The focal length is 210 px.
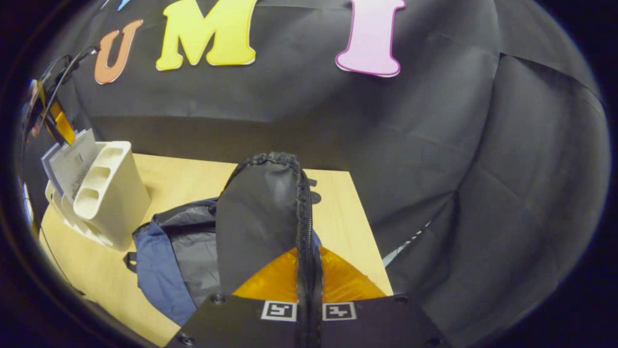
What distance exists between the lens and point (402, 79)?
451mm

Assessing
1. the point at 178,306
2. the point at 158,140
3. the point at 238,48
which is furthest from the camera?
the point at 158,140

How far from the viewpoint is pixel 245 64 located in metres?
0.45

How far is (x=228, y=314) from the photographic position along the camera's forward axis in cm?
5.8

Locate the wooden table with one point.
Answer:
(99, 270)

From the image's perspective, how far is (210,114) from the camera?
1.756 ft

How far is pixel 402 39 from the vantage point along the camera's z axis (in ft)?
1.25

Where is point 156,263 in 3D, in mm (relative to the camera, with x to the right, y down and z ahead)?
(-294, 193, 274)

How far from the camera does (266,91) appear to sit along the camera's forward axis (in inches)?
19.54

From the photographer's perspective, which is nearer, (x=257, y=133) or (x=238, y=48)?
(x=238, y=48)

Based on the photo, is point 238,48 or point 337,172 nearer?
point 238,48

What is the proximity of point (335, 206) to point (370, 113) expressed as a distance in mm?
303

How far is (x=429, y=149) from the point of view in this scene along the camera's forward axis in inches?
21.90

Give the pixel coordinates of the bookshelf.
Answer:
(109, 189)

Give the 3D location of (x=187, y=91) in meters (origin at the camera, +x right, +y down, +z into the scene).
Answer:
(-0.367, -0.284, 0.494)

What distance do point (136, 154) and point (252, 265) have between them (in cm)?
87.0

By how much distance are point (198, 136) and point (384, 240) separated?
877 mm

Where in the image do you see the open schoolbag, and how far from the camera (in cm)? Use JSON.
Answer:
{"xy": [174, 251], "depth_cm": 31.4}

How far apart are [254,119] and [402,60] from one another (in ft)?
1.47

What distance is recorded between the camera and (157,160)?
0.63 metres
